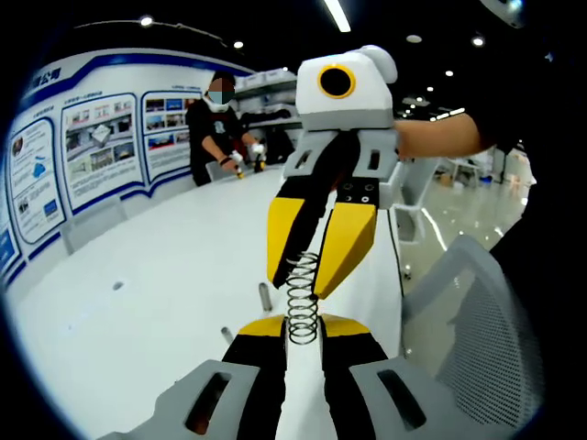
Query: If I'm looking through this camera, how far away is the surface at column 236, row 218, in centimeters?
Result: 66.6 cm
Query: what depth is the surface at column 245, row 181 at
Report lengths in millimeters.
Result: 1219 mm
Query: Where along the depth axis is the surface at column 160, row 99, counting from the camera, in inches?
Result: 59.8 in
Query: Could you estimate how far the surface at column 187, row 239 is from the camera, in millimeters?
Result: 537 mm
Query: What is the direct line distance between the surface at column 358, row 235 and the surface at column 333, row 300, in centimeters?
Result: 27.1 cm
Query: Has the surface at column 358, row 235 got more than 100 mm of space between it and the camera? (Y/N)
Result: N
